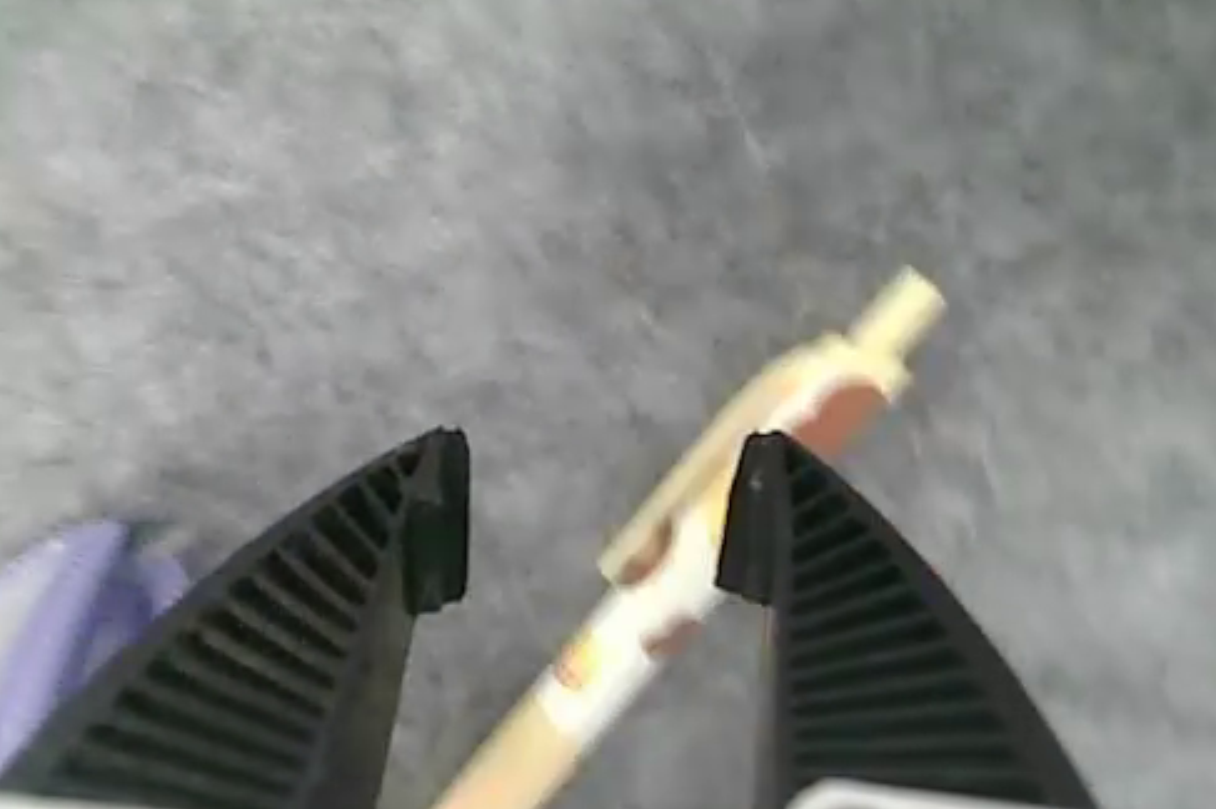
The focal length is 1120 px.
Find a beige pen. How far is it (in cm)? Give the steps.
Pixel: (832, 383)
Endpoints: (612, 545), (701, 621)
Apparent size = √((701 − 612)² + (621 − 545)²) = 117 px
Actual size ≈ 1.6 cm
Depth = focal length × actual size ÷ apparent size = 1120 × 1.6 ÷ 117 = 15.3 cm
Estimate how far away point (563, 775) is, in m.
0.152
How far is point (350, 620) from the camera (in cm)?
9.8
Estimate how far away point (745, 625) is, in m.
0.155
